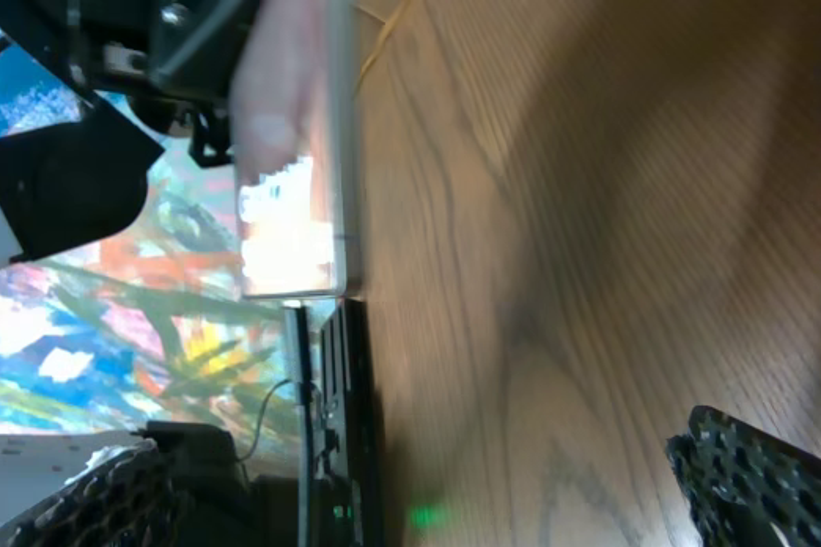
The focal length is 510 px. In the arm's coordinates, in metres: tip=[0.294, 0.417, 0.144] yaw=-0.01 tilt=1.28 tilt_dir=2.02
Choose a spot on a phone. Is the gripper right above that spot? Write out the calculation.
Phone: at (296, 211)
Where the gripper would land: (792, 539)
Gap right in the image ≈ -0.020 m
Gap up in the image ≈ 0.066 m
Image right, in the arm's axes = (cos(yaw), sin(yaw)) = (cos(-0.01), sin(-0.01)) = (1.000, -0.010)
Image up, in the arm's axes = (-sin(yaw), cos(yaw)) = (0.010, 1.000)
Move = gap right × image right + gap up × image up = -0.020 × (1.000, -0.010) + 0.066 × (0.010, 1.000) = (-0.019, 0.066) m
New position = tip + move = (0.294, 0.417) + (-0.019, 0.066) = (0.275, 0.483) m
Length of the move = √((-0.019)² + 0.066²) = 0.069 m
Lined up (within 0.02 m)? 0.069 ≥ 0.02, so no
